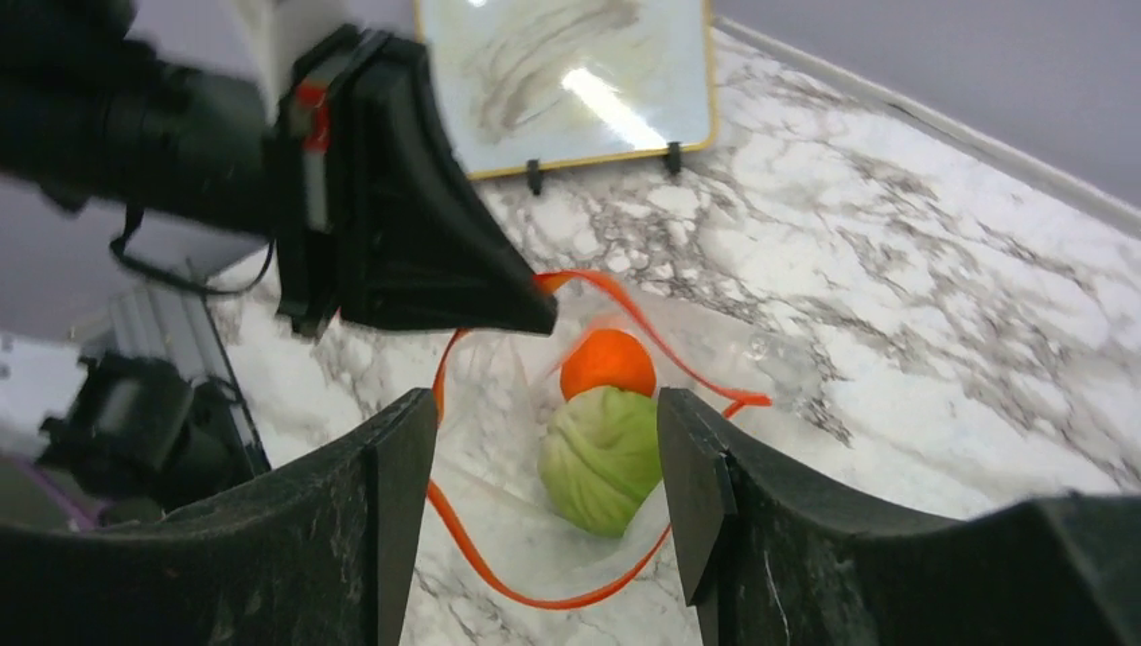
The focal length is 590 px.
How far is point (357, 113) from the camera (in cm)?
17.2
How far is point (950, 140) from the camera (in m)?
0.59
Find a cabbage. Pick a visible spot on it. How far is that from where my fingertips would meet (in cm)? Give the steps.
Where the fingertips would meet: at (547, 399), depth ≈ 14.9 cm
Cabbage: at (600, 463), depth ≈ 36.1 cm
Ahead = object depth - fingertip depth = 36.1 - 14.9 = 21.2 cm
Right of the fingertips ≈ 2.3 cm
Down from the fingertips ≈ 6.6 cm
Total distance = sqrt(ahead^2 + right^2 + down^2) = sqrt(21.2^2 + 2.3^2 + 6.6^2) = 22.3 cm
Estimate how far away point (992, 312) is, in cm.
47.2
